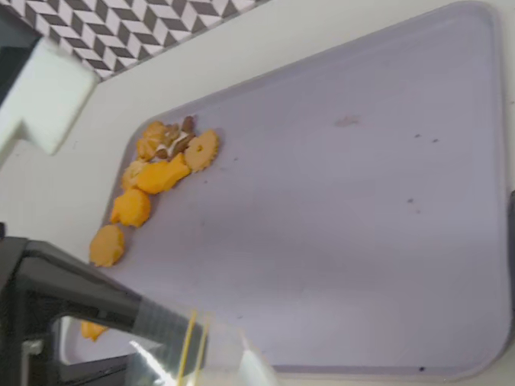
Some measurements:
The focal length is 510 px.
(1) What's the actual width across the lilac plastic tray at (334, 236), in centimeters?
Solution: Probably around 27.6 cm.
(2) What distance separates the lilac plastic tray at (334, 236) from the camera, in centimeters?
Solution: Roughly 34.9 cm.
